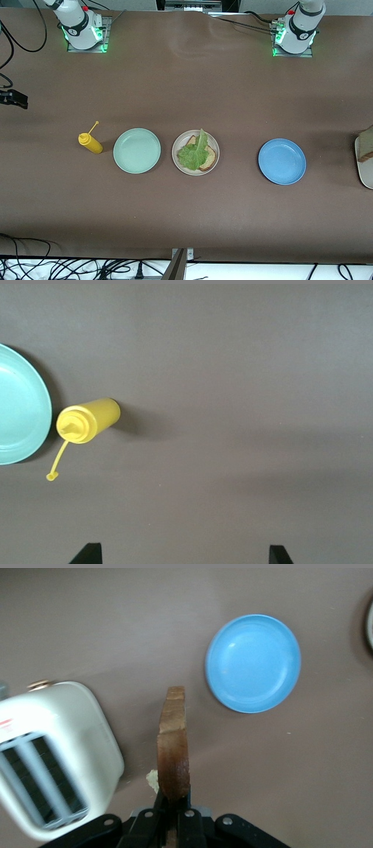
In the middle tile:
Question: How big is the gap between the gripper tips and the squeeze bottle at (89, 419) in centimeters?
Answer: 24.8

